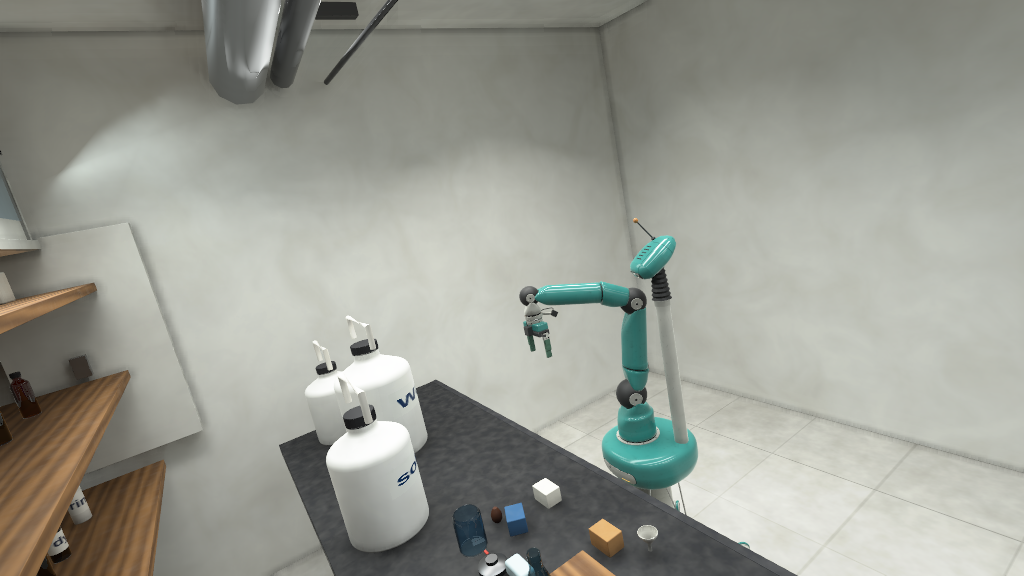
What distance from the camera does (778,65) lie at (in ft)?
9.547

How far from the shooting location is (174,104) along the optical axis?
97.08 inches

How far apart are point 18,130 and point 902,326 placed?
14.788 feet

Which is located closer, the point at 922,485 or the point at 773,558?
the point at 773,558

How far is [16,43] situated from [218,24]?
115.5 cm

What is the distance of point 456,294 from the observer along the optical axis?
11.150 feet

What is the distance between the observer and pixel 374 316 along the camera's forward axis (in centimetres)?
309.6

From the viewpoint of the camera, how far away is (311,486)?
209.2 centimetres

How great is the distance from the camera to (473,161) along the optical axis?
339.9 cm

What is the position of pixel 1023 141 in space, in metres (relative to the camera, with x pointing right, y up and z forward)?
(2.265, 0.649, 2.174)

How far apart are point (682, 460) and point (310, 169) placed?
2.449 meters

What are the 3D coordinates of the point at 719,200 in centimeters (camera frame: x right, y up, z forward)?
(146.7, 61.9, 347.1)

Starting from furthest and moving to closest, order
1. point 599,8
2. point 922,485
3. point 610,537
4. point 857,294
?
point 599,8 > point 857,294 > point 922,485 > point 610,537

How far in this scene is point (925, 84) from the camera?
2391 millimetres

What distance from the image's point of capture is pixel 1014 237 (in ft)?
7.489

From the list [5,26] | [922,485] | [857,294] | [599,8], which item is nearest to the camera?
[5,26]

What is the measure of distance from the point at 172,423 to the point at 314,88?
1950mm

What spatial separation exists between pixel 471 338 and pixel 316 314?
106.5cm

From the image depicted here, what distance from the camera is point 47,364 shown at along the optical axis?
2215 millimetres

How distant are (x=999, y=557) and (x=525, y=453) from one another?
6.763 ft

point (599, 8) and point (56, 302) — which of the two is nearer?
point (56, 302)

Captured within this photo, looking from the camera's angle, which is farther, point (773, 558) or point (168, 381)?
point (168, 381)

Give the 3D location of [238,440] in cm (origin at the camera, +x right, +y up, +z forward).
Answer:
(-151.9, -84.7, 272.7)
